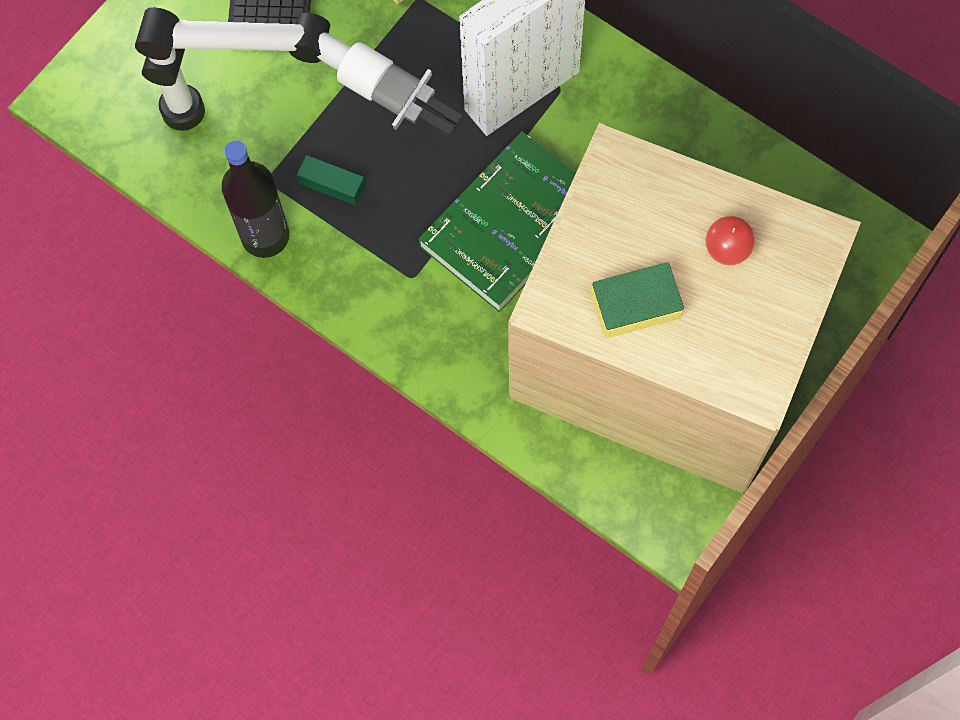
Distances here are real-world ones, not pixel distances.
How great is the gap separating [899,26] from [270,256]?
1.603 m

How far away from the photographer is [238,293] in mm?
3366

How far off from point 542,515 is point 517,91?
3.061ft

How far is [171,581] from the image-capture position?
3183 millimetres

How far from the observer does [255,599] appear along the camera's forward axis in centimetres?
316.9

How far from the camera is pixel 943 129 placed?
2578 millimetres

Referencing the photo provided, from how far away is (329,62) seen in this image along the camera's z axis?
8.407 ft

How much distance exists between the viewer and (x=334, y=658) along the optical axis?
3.131 meters

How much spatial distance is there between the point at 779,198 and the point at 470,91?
559mm

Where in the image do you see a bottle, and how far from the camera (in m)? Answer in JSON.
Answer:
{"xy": [254, 203], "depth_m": 2.433}

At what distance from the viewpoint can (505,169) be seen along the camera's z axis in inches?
103.12

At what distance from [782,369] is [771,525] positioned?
105.4 centimetres

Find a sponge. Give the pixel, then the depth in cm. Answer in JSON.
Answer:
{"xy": [637, 300], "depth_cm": 219.3}

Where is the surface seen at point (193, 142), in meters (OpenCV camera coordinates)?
(-0.453, -0.344, 2.679)

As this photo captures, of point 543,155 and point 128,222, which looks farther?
point 128,222

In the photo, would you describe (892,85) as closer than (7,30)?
Yes

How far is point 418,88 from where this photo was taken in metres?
2.549

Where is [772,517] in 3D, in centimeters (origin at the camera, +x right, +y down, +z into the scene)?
(55.3, 29.8, 320.3)

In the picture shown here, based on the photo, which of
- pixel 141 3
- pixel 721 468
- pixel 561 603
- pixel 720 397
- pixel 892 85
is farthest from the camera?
pixel 561 603
